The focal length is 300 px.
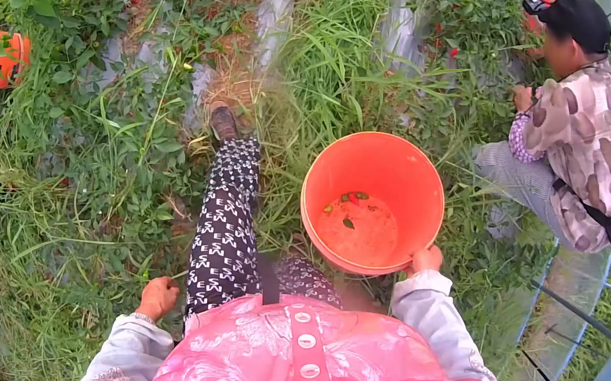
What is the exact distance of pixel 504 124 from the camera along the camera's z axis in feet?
2.866

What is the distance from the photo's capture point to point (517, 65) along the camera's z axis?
1207mm

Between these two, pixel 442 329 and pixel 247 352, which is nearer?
pixel 247 352

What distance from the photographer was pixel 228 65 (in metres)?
1.022

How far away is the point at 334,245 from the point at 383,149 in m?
0.364

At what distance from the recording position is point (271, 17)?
102.9 centimetres

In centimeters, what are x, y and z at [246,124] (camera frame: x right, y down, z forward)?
(-21.7, -23.8, 106.9)

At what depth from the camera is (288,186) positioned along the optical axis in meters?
1.087

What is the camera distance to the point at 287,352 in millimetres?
222

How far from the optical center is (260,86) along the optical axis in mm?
1035

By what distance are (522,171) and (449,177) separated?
258 millimetres

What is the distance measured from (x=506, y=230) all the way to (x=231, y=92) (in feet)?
4.821

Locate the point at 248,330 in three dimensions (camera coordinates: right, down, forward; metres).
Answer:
(-0.049, 0.127, 0.247)

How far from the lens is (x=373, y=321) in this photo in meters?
0.274

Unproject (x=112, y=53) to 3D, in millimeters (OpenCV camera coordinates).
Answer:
(-804, -549, 972)

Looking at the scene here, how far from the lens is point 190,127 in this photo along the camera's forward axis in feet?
3.094

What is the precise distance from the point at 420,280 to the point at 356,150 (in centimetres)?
38.0

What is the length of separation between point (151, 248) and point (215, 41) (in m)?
0.789

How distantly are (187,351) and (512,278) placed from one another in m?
1.267
